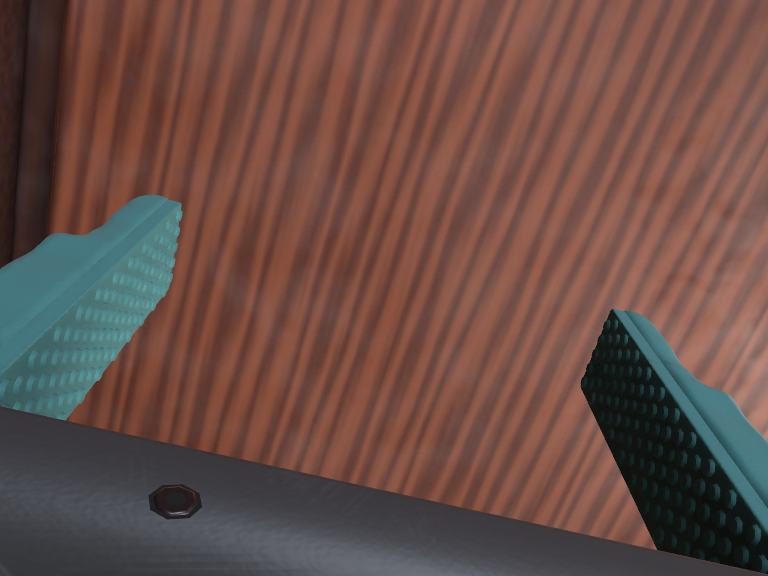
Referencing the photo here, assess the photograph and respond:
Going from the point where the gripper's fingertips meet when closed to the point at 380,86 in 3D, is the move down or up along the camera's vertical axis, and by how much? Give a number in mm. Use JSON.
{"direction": "up", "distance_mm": 129}

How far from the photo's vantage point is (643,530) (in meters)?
0.58

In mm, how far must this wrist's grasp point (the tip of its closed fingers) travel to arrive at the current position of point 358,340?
337

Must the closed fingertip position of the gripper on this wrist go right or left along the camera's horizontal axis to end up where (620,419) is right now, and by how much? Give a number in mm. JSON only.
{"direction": "right", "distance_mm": 52}

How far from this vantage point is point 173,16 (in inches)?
17.28

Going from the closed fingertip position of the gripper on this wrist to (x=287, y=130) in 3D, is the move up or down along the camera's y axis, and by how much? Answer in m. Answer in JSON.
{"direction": "up", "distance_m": 0.104}

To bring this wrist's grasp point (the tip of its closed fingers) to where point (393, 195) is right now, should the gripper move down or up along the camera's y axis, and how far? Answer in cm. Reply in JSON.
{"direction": "up", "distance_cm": 6.4}

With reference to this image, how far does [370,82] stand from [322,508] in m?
0.41

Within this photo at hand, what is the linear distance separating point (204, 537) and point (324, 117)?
16.46 inches

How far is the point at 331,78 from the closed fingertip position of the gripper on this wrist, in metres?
0.30

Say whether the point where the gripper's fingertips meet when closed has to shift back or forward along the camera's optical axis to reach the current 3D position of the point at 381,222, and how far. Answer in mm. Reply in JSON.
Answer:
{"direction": "forward", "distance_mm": 300}

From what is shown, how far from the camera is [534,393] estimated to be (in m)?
0.53

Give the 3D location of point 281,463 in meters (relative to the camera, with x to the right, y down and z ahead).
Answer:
(-0.080, 0.137, 0.563)

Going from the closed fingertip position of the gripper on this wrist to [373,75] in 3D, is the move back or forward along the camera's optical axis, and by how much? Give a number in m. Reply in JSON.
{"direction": "forward", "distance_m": 0.263}

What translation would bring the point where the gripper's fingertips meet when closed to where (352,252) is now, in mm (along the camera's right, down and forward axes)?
(-23, -27, 309)

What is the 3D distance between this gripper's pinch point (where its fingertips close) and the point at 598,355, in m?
0.06

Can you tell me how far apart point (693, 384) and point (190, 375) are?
0.44 metres

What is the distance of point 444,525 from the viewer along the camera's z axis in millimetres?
73

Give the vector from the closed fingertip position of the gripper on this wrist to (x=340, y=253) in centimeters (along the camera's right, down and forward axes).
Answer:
(-3.1, -2.6, 30.9)

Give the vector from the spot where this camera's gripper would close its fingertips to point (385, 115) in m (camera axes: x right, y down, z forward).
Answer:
(-0.001, -0.112, 0.273)
